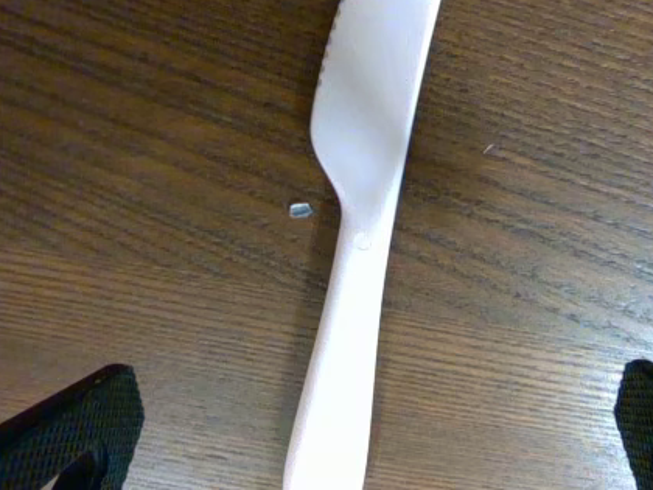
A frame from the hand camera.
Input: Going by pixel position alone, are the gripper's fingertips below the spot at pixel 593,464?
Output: No.
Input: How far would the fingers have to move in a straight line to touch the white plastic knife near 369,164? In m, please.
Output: 0.049 metres in a straight line.
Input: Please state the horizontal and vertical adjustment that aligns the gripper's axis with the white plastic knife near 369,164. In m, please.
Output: Move 0.002 metres left and 0.031 metres up.
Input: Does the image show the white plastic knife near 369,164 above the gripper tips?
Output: Yes.
